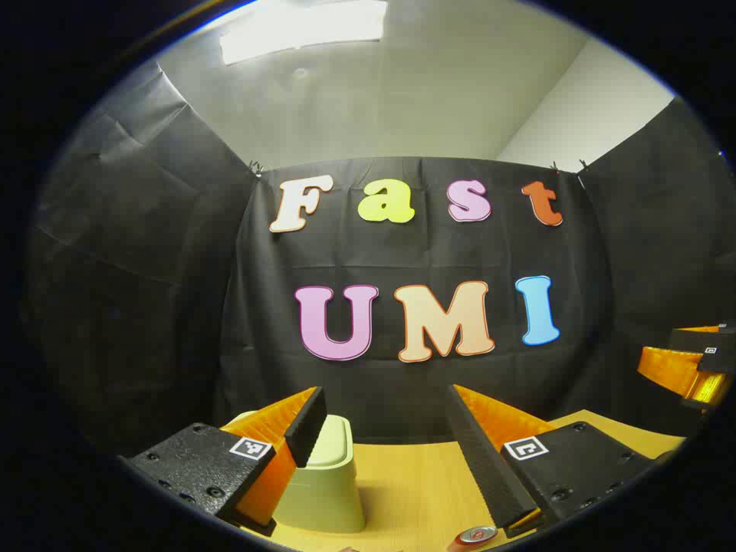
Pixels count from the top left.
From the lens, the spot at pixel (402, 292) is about 31.0 inches away.
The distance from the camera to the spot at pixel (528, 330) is 26.4 inches.
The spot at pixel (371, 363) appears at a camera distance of 28.7 inches.
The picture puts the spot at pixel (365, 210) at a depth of 35.7 inches.
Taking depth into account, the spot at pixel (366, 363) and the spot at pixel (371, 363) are 0.6 inches apart.
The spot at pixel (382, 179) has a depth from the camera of 37.2 inches.
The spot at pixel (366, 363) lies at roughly 28.7 inches from the camera.
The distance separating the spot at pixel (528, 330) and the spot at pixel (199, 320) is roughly 45.1 inches.
